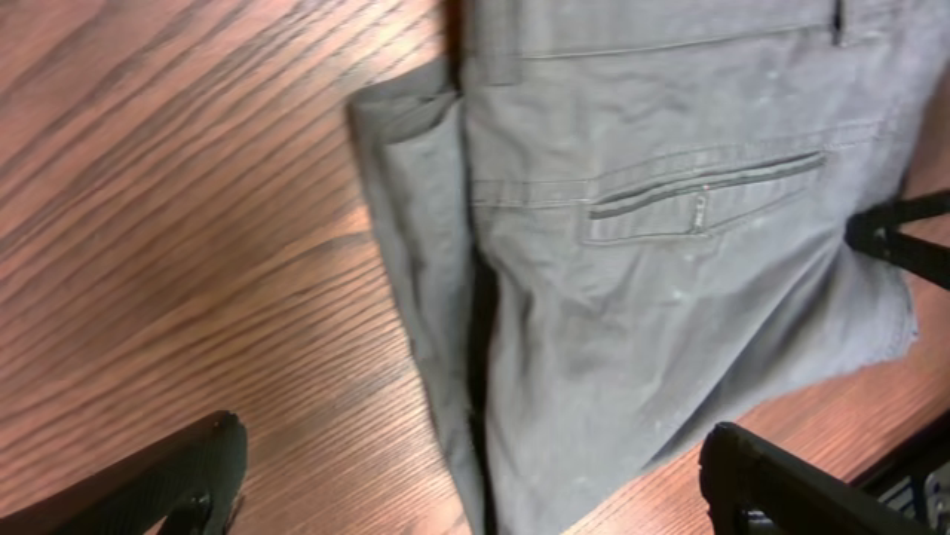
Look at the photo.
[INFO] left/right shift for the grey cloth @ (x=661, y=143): 3.5 inches right
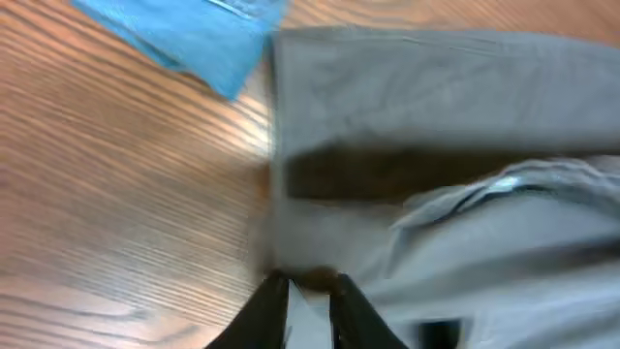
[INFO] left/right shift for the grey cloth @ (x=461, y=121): 4.7 inches right
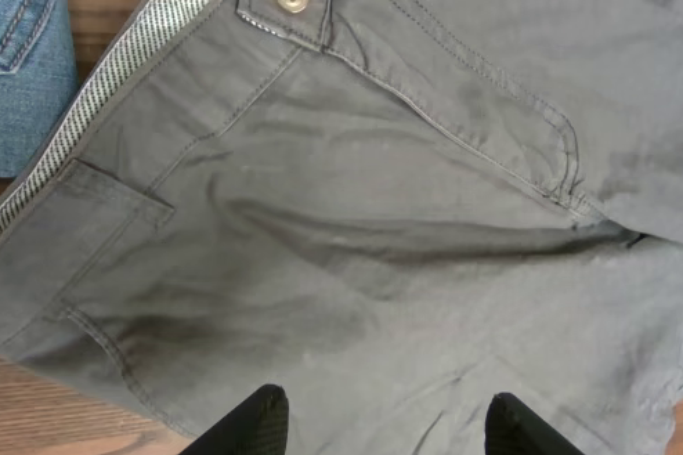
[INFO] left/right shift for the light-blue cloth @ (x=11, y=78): 5.4 inches left
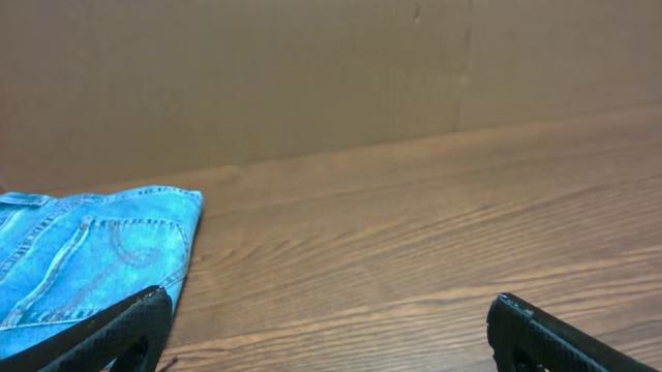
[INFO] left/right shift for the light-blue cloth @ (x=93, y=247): 9.9 inches left
